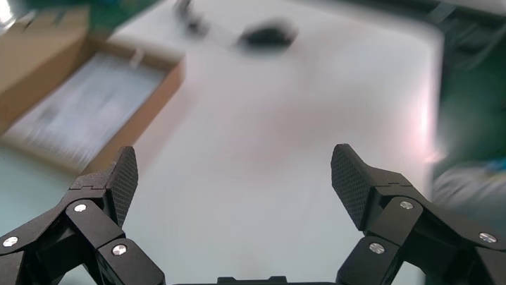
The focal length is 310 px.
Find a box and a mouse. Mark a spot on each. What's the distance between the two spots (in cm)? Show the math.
Box: pixel (1, 85), depth ≈ 41.8 cm
Mouse: pixel (272, 34), depth ≈ 58.6 cm
Difference across the image ≈ 42.4 cm
Depth difference = 58.6 - 41.8 = 16.8 cm
Distance = √(difference across the image² + depth difference²) = √(42.4² + 16.8²) = 45.6 cm
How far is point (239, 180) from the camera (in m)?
0.379
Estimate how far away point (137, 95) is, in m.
0.471
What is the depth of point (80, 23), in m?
0.521
